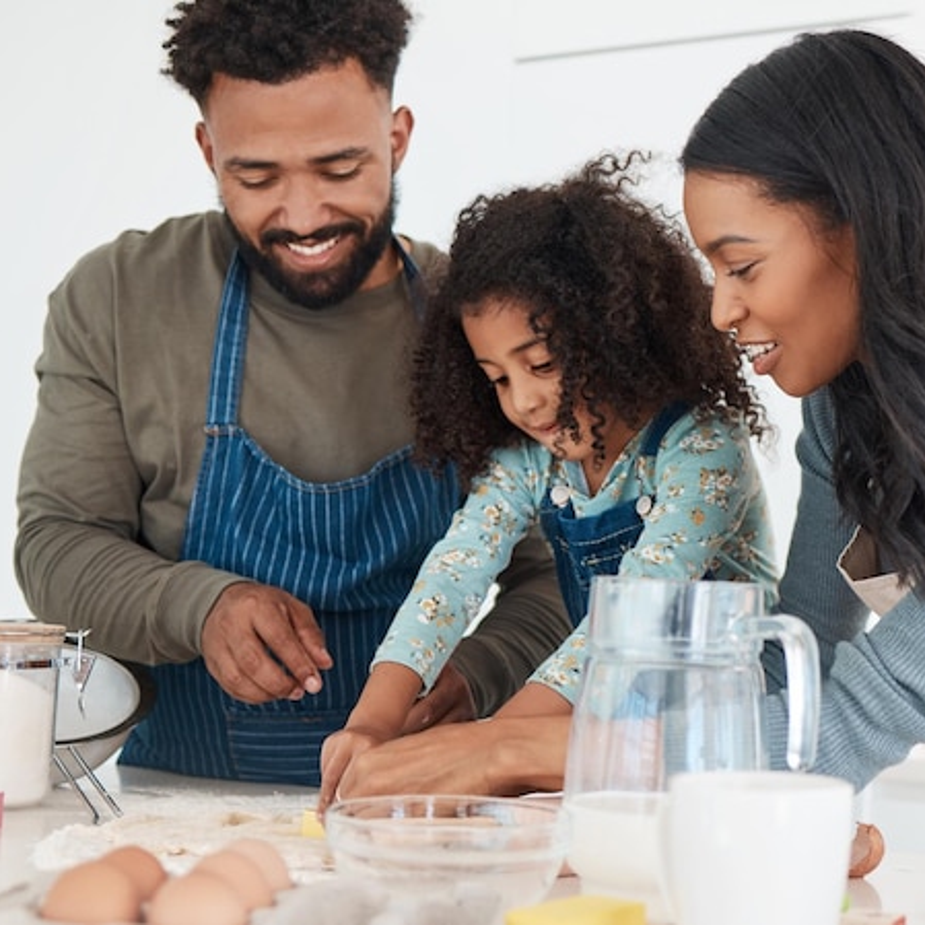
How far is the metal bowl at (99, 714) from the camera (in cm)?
132.4
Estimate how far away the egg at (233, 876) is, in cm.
69.3
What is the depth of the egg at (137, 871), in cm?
69.7
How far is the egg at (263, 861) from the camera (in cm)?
72.6
